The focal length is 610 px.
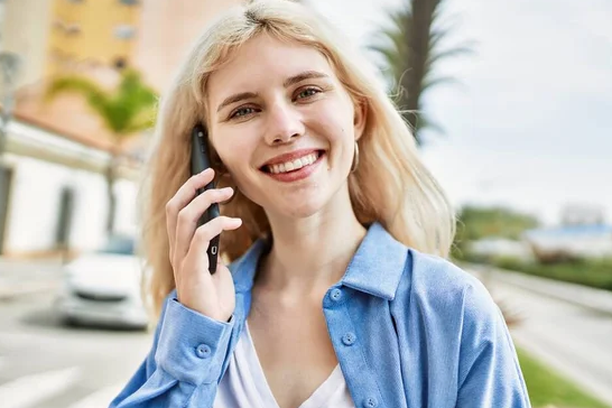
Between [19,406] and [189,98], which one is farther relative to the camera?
[19,406]

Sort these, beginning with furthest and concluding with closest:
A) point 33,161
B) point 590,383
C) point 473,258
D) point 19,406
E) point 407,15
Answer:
point 473,258, point 33,161, point 590,383, point 407,15, point 19,406

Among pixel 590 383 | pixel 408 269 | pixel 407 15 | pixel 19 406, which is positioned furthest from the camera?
pixel 590 383

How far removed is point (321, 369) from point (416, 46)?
4111 millimetres

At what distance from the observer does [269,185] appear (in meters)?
1.52

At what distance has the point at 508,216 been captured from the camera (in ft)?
202

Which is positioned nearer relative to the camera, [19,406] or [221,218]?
[221,218]

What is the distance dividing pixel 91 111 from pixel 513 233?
39.6 metres

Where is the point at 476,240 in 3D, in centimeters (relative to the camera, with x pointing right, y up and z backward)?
(1365, -291, -4873)

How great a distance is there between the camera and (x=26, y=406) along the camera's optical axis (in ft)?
13.9

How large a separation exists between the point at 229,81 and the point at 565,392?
5810mm

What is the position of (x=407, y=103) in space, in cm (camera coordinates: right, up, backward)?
(76, 75, -458)

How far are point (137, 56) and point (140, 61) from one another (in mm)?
291

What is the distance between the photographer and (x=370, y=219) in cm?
183

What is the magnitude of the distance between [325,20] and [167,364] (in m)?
0.95

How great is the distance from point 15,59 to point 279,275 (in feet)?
5.55

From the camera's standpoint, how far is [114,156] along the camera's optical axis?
22.4 m

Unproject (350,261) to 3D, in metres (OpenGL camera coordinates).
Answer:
(0.12, -0.15, -1.63)

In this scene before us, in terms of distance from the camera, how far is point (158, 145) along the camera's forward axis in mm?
1917

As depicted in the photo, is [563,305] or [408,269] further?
[563,305]

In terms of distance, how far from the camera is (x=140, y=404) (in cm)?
148

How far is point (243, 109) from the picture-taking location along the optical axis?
153 centimetres

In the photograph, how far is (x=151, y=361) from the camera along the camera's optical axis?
1.66 m
